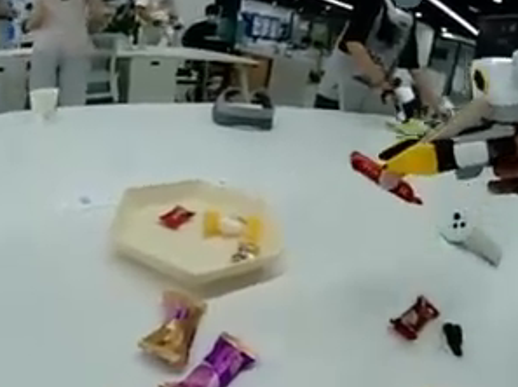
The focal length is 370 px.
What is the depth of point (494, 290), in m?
0.426
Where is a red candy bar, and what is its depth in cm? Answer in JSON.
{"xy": [407, 325], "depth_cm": 35.1}
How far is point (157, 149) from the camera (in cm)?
72.5
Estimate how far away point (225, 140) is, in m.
0.820
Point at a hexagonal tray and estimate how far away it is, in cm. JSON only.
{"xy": [190, 258], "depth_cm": 41.7}
